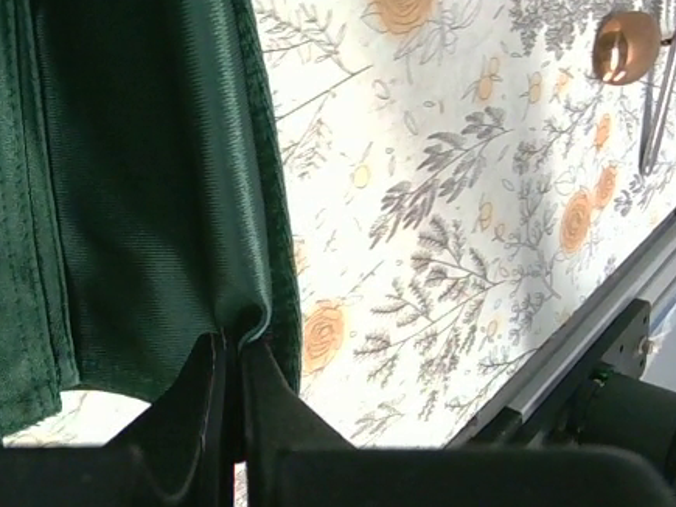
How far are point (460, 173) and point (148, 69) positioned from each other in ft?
0.649

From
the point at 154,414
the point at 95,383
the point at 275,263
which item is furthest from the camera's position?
the point at 95,383

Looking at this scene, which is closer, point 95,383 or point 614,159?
point 95,383

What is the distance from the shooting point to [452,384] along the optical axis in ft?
1.164

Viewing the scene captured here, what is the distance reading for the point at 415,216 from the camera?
0.976 feet

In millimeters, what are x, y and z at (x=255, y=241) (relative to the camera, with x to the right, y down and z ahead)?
(-17, -2, 138)

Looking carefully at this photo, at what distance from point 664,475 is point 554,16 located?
0.269m

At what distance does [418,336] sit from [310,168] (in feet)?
0.380

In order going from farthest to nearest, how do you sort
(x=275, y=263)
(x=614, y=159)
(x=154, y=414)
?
(x=614, y=159)
(x=275, y=263)
(x=154, y=414)

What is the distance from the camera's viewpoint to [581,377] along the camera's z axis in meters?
0.460

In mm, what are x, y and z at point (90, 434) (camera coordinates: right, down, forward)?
(-75, 55, 194)

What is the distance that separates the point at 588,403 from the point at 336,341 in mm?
255

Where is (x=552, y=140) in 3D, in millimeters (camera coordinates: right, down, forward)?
(113, -61, 378)

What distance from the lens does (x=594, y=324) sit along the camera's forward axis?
0.469 m

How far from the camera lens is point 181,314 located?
0.156 m

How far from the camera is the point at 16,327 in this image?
15.5cm

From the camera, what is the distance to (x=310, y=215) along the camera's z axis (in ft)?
0.807

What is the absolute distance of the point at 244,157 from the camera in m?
0.137

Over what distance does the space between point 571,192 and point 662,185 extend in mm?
157

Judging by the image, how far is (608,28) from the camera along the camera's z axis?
0.395 meters

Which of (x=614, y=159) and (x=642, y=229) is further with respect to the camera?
(x=642, y=229)

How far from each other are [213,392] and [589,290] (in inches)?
15.97

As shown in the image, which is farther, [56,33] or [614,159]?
[614,159]
